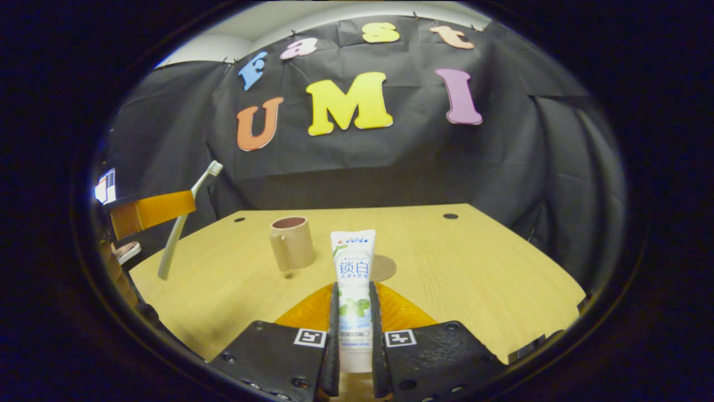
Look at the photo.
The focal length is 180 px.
Would you say the coaster seen at (384, 267) sits under 0.22 m away from the camera?
No
From where the camera stands, is pixel (228, 223) or the desktop seen at (457, 262) closer?
The desktop seen at (457, 262)
The toothpaste seen at (353, 279) vs the cup seen at (292, 243): is the first one farther from the camera?
No
Report the point-to-point distance between the cup seen at (292, 243) and the toothpaste seen at (353, 279). I need it in meters.
Approximately 0.227 m
What is the distance between the coaster seen at (384, 267) and pixel (228, 223), measured point to point (meters)?
Approximately 0.696 m
How far from the camera would you say pixel (491, 124) is (meters)?
Approximately 0.479 m
